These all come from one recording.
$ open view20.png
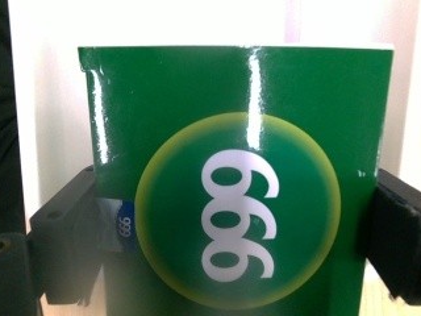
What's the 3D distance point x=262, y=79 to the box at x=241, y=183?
Roughly 2.6 cm

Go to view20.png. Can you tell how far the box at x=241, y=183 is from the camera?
Roughly 7.3 cm

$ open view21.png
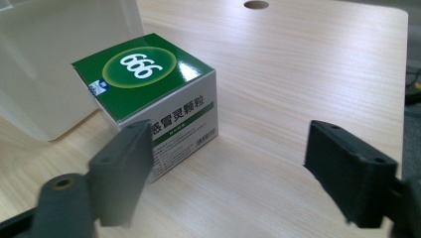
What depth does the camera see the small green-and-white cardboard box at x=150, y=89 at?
Roughly 13.8 cm

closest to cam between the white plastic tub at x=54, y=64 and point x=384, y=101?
The white plastic tub at x=54, y=64

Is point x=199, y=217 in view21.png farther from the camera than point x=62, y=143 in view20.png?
No

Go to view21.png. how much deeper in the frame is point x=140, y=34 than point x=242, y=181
Roughly 7.6 cm

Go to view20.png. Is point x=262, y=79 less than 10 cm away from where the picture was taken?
Yes

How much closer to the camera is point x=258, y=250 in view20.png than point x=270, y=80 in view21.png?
17.7 cm

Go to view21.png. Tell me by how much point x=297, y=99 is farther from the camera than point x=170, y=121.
Roughly 8.0 cm

